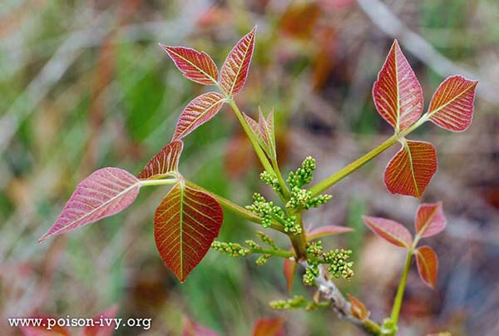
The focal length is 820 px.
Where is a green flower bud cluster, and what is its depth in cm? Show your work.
Location: (273, 214)
Opposite edges: (253, 202), (300, 231)
Size in the image = √((300 − 253)² + (231 − 202)²) = 55 px
Real size ≈ 1.7 cm
Distance = focal length × real size / size in the image = 820 × 1.7 / 55 = 25.3 cm
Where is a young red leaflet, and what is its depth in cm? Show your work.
Location: (96, 200)
Opposite edges: (38, 239), (133, 175)
Size in the image = √((133 − 38)² + (239 − 175)²) = 115 px
Real size ≈ 3.3 cm
Distance = focal length × real size / size in the image = 820 × 3.3 / 115 = 23.5 cm
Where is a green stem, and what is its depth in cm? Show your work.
Location: (363, 159)
Opposite edges: (312, 194), (427, 116)
Size in the image = √((427 − 312)² + (194 − 116)²) = 139 px
Real size ≈ 4.3 cm
Distance = focal length × real size / size in the image = 820 × 4.3 / 139 = 25.4 cm
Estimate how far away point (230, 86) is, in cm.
25.8
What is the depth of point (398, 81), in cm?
25.5
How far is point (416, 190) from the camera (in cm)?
25.3
